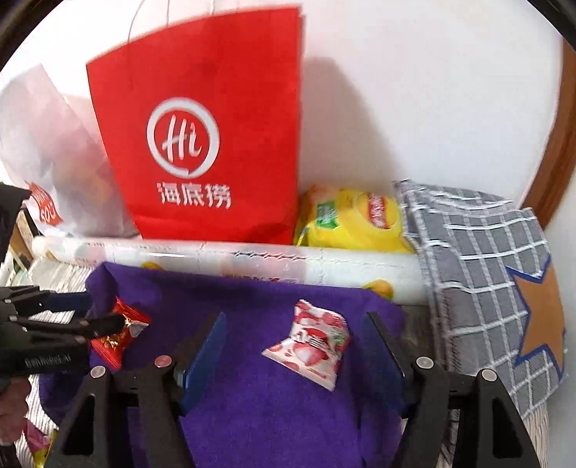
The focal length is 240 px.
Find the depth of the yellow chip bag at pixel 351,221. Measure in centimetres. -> 28.7 centimetres or so.
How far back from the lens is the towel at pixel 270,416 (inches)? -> Looks like 6.1 inches.
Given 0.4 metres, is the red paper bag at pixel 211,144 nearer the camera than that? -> yep
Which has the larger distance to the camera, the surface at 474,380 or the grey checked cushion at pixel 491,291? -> The farther one is the grey checked cushion at pixel 491,291.
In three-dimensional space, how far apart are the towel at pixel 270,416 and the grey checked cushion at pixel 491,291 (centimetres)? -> roughly 26.9 centimetres
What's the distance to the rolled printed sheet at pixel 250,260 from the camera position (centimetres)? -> Estimated at 23.0 centimetres.
